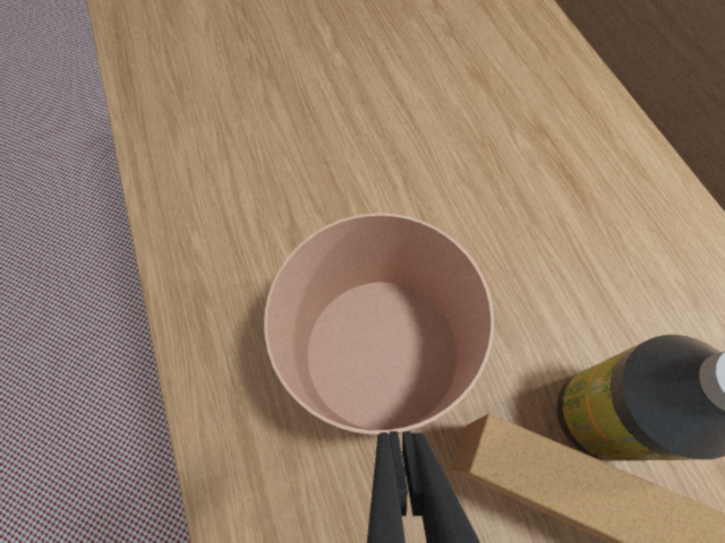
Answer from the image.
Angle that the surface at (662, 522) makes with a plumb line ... 90 deg
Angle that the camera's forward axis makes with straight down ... 23 deg
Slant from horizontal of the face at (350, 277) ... 84 deg
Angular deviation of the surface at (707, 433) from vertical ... 33 deg
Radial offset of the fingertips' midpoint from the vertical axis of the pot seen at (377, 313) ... 8.5 centimetres
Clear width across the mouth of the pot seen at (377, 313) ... 14.3 centimetres
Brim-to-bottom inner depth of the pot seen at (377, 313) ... 11.0 centimetres
